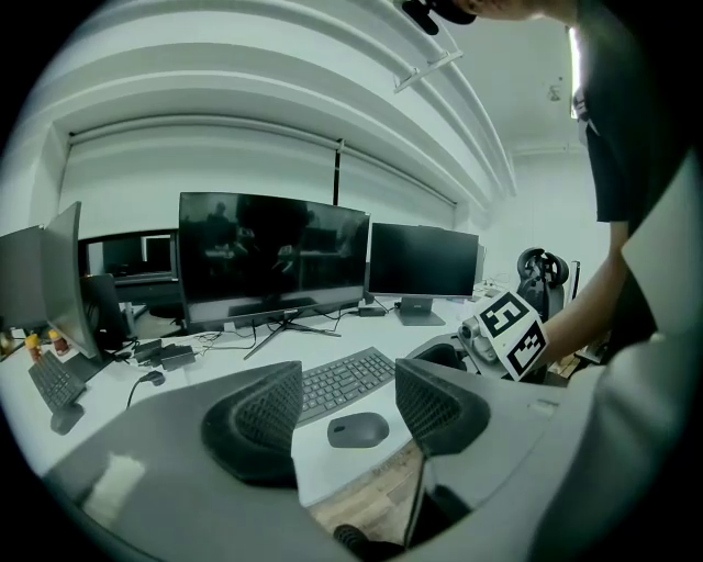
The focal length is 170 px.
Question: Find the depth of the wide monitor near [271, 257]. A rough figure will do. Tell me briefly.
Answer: 457 mm from the camera.

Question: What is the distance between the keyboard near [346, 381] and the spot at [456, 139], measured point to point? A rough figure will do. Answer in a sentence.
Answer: They're about 2072 mm apart.

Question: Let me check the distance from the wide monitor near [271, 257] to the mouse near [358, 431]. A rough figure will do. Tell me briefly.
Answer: Somewhere around 470 mm.

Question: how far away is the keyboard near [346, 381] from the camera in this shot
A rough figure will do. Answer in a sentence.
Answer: The depth is 356 mm.

